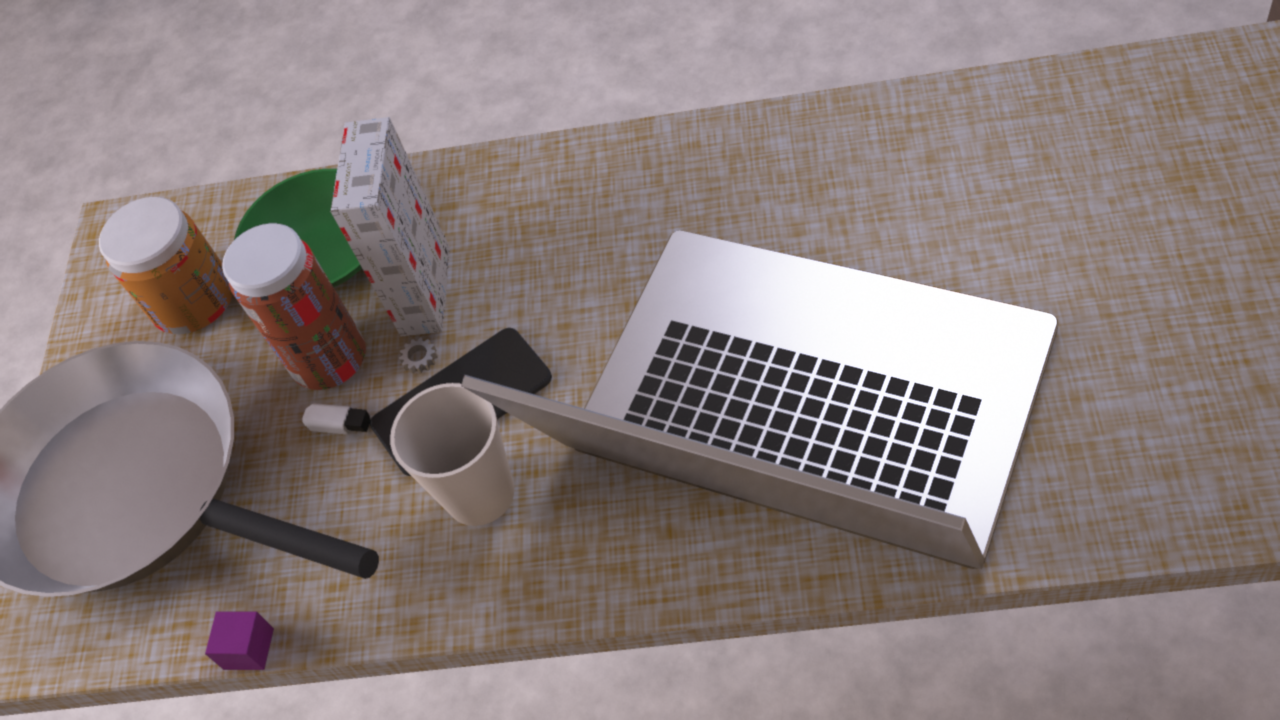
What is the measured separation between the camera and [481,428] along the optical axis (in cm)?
105.6

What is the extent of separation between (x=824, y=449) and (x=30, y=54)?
220.0 centimetres

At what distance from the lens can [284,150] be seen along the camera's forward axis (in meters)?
2.380

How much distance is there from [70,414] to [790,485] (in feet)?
2.280

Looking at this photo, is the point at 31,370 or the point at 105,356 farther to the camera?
the point at 31,370

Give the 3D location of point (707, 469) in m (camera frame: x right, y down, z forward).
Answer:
(0.045, 0.074, 0.908)

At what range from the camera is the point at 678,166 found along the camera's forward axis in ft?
4.082

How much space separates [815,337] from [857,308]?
0.044m

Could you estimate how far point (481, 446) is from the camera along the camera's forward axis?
1.078 m

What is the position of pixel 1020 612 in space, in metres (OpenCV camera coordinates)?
(0.477, 0.316, 1.692)

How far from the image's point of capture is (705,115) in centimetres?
127.4

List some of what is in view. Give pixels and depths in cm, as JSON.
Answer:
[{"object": "laptop", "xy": [814, 394], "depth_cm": 107.0}, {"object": "plug", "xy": [335, 419], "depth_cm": 113.1}]

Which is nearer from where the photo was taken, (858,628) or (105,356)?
(105,356)

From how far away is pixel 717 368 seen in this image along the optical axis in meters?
1.100

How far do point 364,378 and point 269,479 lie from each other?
0.117 meters

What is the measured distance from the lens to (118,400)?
47.22 inches

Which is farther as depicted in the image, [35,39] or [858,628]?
[35,39]

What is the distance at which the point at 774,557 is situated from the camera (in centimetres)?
101.2
